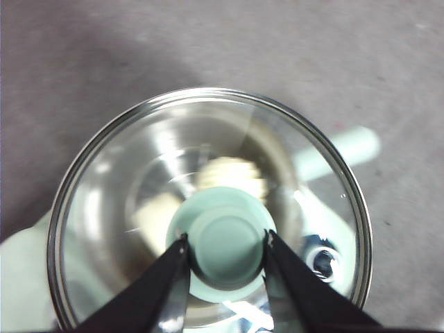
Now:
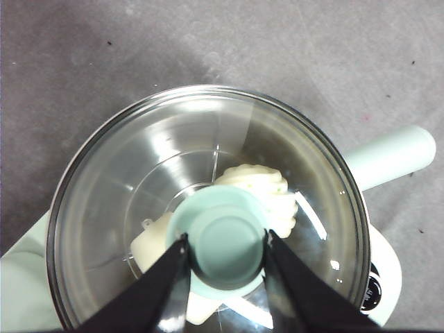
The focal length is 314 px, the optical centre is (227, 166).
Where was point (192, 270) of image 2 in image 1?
moved
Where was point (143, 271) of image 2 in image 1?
[142, 230]
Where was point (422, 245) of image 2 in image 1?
[388, 236]
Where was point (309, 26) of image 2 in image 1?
[289, 49]
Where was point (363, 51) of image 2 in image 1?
[337, 70]
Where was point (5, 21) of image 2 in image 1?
[42, 46]
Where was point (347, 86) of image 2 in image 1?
[322, 99]
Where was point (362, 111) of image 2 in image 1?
[335, 120]
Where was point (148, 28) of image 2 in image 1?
[156, 52]
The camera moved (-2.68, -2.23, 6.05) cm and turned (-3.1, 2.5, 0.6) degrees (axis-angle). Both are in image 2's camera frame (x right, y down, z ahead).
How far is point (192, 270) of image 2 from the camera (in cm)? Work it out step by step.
Match in image 1: it moved, so can't triangulate
Estimated depth ≈ 11.3 cm
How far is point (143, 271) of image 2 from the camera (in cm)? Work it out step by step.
Match in image 1: (142, 230)
Lens distortion: small
Corrected for the turn = (142, 230) rotated by (3.1, -2.5, -0.6) degrees = (129, 214)
Parallax in y = 214 - 271 = -57 px
Pixels from centre = 214 - 166 = 48 px
Depth = (focal length * move down - pixels from centre * move ahead) / parallax = (314 * (-2.23) - 48 * 6.05) / (-57) = (-700.22 - 290.4) / (-57) = -990.62 / (-57) = 17.4 cm
